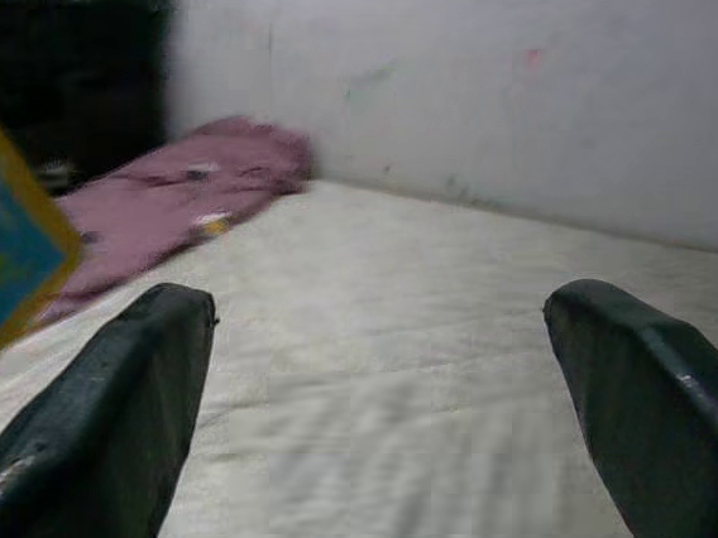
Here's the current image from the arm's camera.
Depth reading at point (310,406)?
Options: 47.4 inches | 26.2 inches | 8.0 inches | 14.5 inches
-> 26.2 inches
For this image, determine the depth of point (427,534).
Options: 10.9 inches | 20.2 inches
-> 20.2 inches
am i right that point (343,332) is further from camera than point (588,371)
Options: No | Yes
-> Yes
